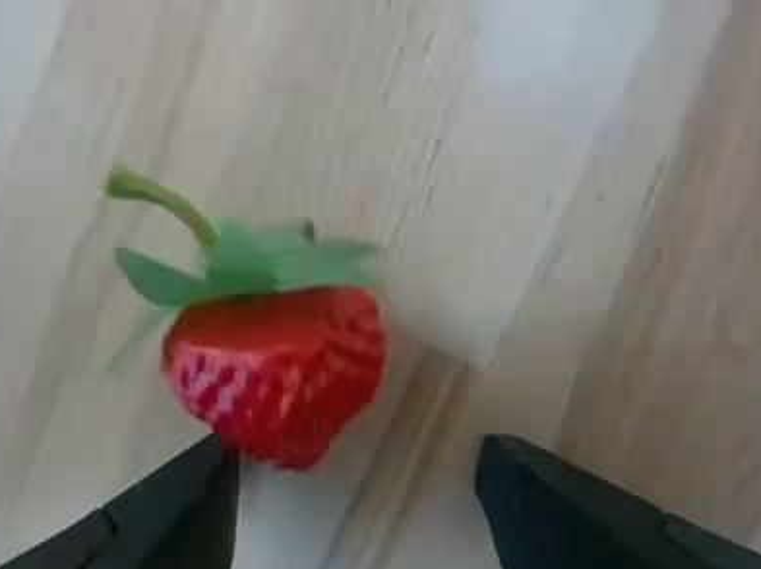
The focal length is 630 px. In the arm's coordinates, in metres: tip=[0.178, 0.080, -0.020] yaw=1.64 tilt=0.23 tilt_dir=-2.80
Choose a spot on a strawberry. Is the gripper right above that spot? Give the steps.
Strawberry: pixel (277, 339)
Spot straight below the gripper: (376, 464)
Offset right in the picture ≈ -0.014 m
Offset up in the picture ≈ 0.023 m
Picture right, in the arm's axes = (cos(yaw), sin(yaw)) = (cos(1.64), sin(1.64)) = (-0.069, 0.998)
Picture up, in the arm's axes = (-sin(yaw), cos(yaw)) = (-0.998, -0.069)
Move = offset right × picture right + offset up × picture up = -0.014 × (-0.069, 0.998) + 0.023 × (-0.998, -0.069) = (-0.022, -0.016) m
New position = tip + move = (0.178, 0.080) + (-0.022, -0.016) = (0.156, 0.064) m
Distance to move = √((-0.022)² + (-0.016)²) = 0.027 m
Lined up (within 0.02 m)? 0.027 ≥ 0.02, so no
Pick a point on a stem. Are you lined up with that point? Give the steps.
Stem: pixel (130, 184)
Spot straight below the gripper: (376, 464)
Offset right in the picture ≈ -0.040 m
Offset up in the picture ≈ 0.047 m
Picture right, in the arm's axes = (cos(yaw), sin(yaw)) = (cos(1.64), sin(1.64)) = (-0.069, 0.998)
Picture up, in the arm's axes = (-sin(yaw), cos(yaw)) = (-0.998, -0.069)
Move = offset right × picture right + offset up × picture up = -0.040 × (-0.069, 0.998) + 0.047 × (-0.998, -0.069) = (-0.044, -0.043) m
New position = tip + move = (0.178, 0.080) + (-0.044, -0.043) = (0.134, 0.037) m
Distance to move = √((-0.044)² + (-0.043)²) = 0.062 m
Lined up (within 0.02 m)? 0.062 ≥ 0.02, so no
